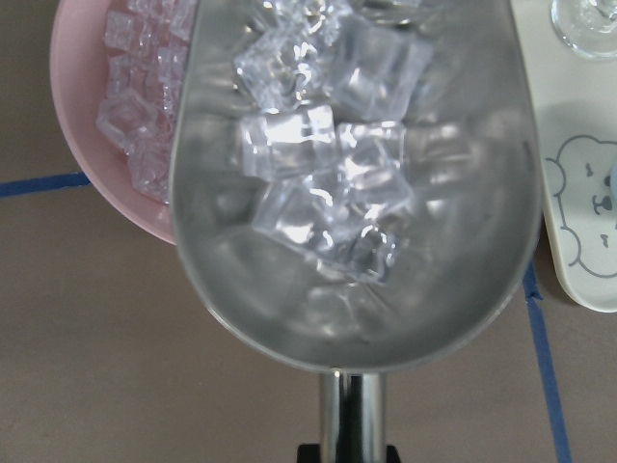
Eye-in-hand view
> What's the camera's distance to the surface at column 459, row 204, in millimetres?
136 millimetres.
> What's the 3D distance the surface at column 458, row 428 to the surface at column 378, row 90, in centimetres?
25.4 centimetres.
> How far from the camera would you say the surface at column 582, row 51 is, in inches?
12.9 inches.
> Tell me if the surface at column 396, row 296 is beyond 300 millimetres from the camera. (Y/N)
N.
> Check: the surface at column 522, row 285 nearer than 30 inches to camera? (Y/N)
Y.
